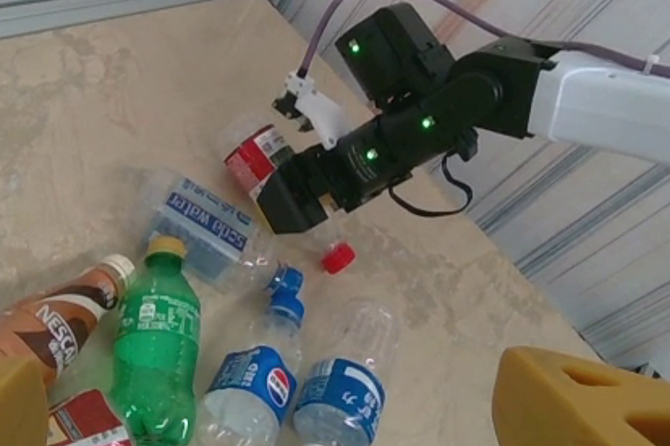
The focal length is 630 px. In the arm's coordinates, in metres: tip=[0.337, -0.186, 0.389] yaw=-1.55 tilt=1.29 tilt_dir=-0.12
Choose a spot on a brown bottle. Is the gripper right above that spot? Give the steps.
Brown bottle: at (38, 335)
Where the gripper would land: below the image
Offset right in the image ≈ -0.008 m
Offset up in the image ≈ 0.159 m
Image right, in the arm's axes = (cos(yaw), sin(yaw)) = (cos(-1.55), sin(-1.55)) = (0.021, -1.000)
Image up, in the arm's axes = (-sin(yaw), cos(yaw)) = (1.000, 0.021)
Move = offset right × image right + offset up × image up = -0.008 × (0.021, -1.000) + 0.159 × (1.000, 0.021) = (0.159, 0.011) m
New position = tip + move = (0.337, -0.186) + (0.159, 0.011) = (0.496, -0.175) m
Length of the move = √(0.159² + 0.011²) = 0.159 m
Lined up (within 0.02 m)? 0.159 ≥ 0.02, so no
